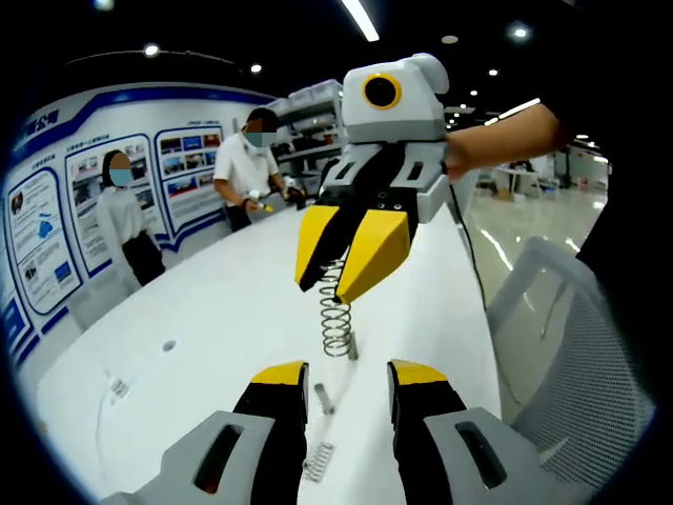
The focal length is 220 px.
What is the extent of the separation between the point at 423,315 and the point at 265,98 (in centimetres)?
368.2

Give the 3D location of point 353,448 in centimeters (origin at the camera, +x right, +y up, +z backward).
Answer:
(1.2, -20.8, -17.7)

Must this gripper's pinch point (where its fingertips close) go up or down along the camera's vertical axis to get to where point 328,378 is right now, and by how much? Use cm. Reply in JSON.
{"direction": "down", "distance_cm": 11.0}

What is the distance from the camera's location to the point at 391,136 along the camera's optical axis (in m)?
0.147

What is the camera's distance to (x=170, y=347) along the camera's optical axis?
0.346 m

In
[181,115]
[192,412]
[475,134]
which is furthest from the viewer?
[181,115]

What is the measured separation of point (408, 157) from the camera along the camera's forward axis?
136mm

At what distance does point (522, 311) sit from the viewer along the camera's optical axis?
25.7 centimetres

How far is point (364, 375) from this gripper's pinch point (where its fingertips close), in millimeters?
192

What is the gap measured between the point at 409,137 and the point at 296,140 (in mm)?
2440

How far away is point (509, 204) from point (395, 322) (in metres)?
4.459

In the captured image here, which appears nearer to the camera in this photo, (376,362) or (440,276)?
(376,362)

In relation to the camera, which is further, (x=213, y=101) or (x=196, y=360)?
(x=213, y=101)

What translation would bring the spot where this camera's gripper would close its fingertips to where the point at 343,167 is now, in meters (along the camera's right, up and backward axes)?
(-0.003, 0.122, -0.034)

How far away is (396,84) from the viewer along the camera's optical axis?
0.112 metres

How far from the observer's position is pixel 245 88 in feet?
7.353

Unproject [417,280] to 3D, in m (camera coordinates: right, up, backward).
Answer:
(0.168, -0.050, -0.473)

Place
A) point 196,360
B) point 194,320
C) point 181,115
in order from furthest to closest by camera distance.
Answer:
point 181,115 → point 194,320 → point 196,360

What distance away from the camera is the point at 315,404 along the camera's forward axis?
239 millimetres

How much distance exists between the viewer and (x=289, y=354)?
0.330 meters

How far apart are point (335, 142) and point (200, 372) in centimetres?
221.5

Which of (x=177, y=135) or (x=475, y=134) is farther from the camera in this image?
(x=177, y=135)

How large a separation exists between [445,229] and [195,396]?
33.23 inches

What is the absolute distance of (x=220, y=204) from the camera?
2280mm

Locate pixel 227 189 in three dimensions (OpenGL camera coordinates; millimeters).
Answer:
(-710, 420, -1202)

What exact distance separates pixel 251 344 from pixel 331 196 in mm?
336

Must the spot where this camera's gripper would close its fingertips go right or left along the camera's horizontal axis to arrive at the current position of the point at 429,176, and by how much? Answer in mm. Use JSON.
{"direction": "right", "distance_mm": 47}
